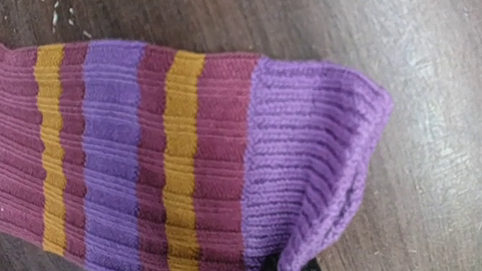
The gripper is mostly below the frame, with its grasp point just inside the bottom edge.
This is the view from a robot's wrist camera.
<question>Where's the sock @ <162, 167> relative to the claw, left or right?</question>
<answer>left</answer>
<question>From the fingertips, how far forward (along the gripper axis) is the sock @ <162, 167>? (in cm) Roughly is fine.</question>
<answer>1</answer>
